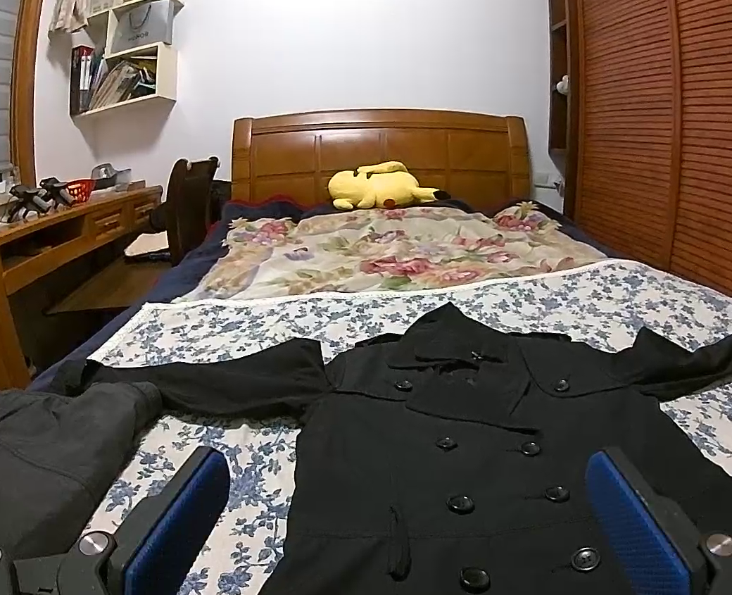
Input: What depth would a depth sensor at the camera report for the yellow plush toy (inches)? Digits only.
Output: 68.4
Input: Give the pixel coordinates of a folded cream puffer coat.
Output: Not in this picture.
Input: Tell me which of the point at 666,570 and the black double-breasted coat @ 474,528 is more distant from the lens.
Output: black double-breasted coat @ 474,528
